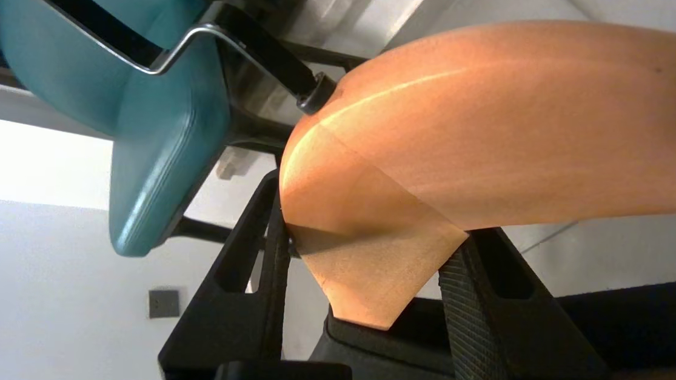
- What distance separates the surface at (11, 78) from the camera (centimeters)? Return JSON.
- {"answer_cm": 90.1}
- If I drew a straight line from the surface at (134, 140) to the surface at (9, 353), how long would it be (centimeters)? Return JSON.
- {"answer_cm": 69.2}
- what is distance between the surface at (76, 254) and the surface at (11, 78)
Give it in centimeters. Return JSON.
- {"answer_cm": 51.0}
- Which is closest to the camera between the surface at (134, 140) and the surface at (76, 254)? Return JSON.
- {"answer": "surface at (134, 140)"}
